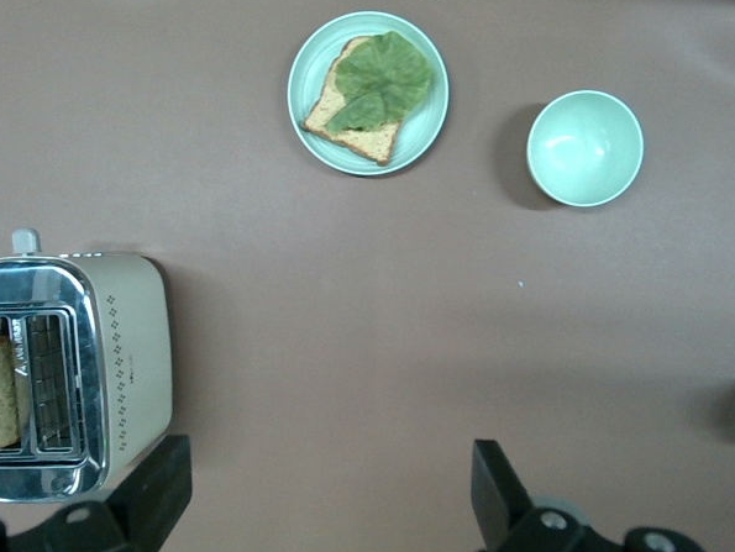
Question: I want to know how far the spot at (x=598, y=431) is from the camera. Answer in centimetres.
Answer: 64.0 cm

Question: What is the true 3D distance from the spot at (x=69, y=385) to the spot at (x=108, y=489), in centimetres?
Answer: 26.0 cm

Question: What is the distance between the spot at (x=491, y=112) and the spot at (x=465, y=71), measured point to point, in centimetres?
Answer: 6.3 cm

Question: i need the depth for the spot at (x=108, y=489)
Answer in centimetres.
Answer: 64.0 cm

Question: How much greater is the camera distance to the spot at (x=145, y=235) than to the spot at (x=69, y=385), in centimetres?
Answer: 16.9 cm

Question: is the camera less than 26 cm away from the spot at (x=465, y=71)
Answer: no

